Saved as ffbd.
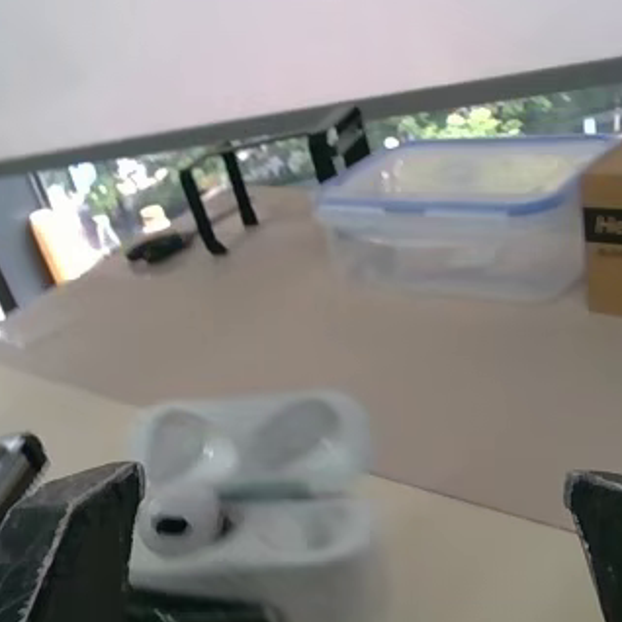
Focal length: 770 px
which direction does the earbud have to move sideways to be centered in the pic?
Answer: Right
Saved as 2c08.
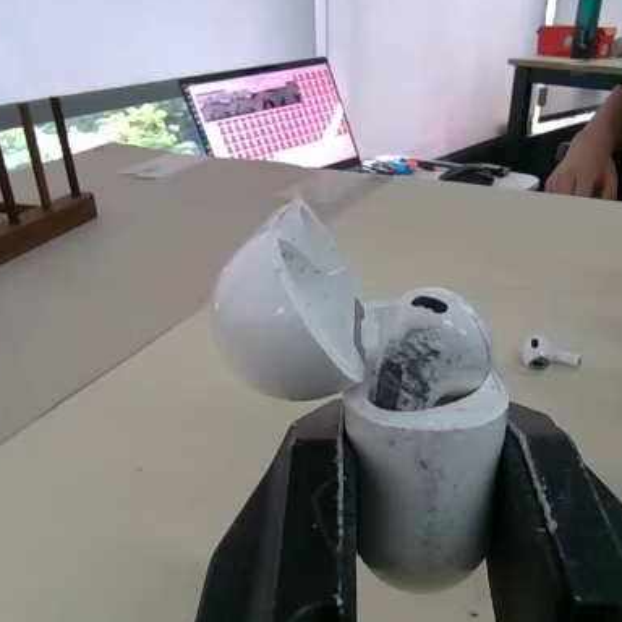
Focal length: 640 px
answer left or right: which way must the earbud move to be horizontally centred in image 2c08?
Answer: Left
